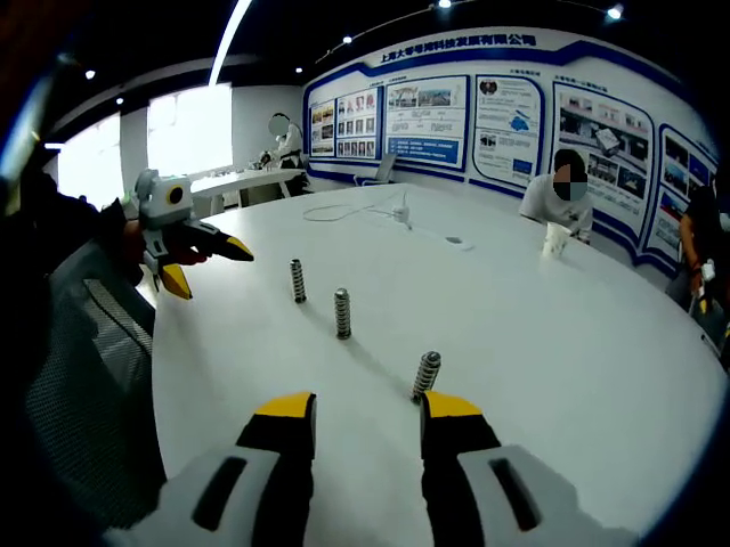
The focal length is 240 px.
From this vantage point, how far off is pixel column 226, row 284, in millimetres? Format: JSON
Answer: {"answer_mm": 345}
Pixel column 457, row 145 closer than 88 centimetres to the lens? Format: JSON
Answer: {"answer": false}
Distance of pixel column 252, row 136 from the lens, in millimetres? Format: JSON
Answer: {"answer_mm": 3527}
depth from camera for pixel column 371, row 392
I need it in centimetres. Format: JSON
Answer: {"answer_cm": 20.0}
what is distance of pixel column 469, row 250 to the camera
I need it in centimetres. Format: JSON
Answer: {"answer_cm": 48.5}
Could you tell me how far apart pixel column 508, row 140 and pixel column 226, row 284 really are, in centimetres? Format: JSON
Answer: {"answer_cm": 229.4}
